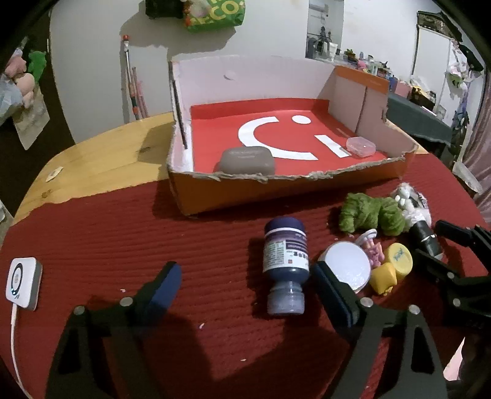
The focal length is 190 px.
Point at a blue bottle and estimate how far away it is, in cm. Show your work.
Position in the image: (285, 262)
Endpoints: (263, 266), (308, 264)
Span in the image = sqrt((308 - 263)**2 + (266 - 264)**2) = 45 px
True span ~ 2.6 cm
Depth = focal length * true span / span in the image = 190 * 2.6 / 45 = 11.0 cm
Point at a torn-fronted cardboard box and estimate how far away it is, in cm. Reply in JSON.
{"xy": [302, 108], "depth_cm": 28.7}
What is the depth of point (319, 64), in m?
0.241
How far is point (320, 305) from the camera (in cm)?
10.3
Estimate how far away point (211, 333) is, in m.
0.094
